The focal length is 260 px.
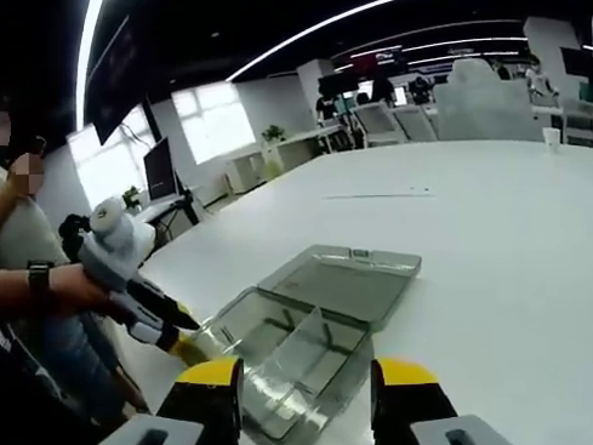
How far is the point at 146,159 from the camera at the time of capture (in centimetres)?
102.4

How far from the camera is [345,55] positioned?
16.140 feet

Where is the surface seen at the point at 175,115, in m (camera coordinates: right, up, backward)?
(-2.396, 2.185, -4.399)

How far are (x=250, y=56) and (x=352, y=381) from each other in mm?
5440

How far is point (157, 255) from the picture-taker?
746mm

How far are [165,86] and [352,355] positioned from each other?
542.6cm

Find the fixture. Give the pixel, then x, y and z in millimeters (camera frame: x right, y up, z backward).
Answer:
(296, 346), at (0, -111, -211)

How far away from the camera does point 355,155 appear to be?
1.11m

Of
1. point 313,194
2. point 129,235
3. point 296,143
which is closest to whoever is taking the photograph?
point 129,235

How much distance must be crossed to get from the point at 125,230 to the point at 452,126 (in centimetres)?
117.1

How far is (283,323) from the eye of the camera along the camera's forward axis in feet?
0.91

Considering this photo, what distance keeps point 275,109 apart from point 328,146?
2.14 metres

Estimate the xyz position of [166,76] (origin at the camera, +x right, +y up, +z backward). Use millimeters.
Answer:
(-2328, 2711, -3680)

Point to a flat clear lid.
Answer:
(345, 279)

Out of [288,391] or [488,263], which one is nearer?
[288,391]

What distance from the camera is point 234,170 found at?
4.87 metres

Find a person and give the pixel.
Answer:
[11, 230]

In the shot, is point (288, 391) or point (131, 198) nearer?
point (288, 391)

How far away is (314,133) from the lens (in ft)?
13.18

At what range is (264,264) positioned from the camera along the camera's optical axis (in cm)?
43.8
